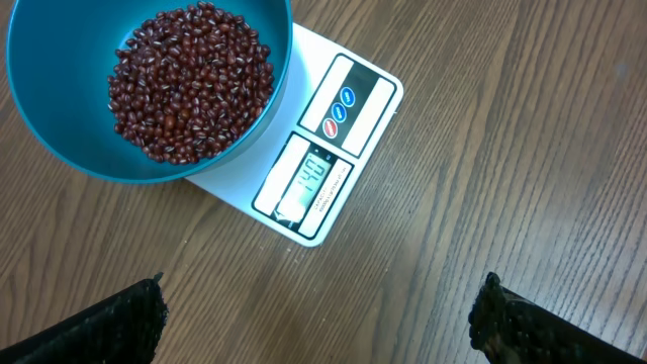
Query: how much further does the gripper need to advance to be level with the display seen at (310, 175)
Options: 14 inches | 29 inches | 6 inches
Result: 6 inches
Query: Estimate the distance from the camera to the teal bowl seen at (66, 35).
Options: 6 inches | 13 inches | 8 inches | 4 inches
Result: 8 inches
Query: Lateral shift needed to align the end effector with the teal bowl?
Options: 7 inches to the right | 7 inches to the left
Result: 7 inches to the left
